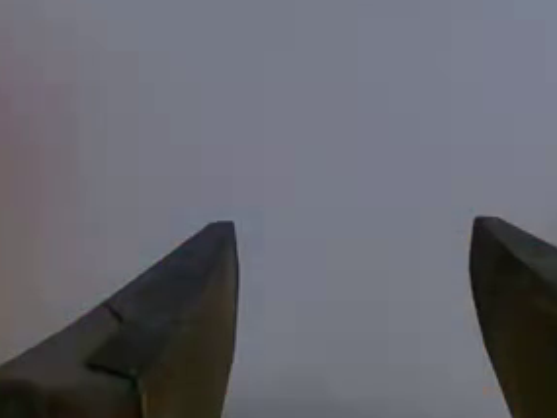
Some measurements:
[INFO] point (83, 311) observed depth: 245 mm.
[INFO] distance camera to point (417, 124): 260 mm.
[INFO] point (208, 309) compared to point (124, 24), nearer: Point (208, 309).
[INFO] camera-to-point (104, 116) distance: 245 mm.
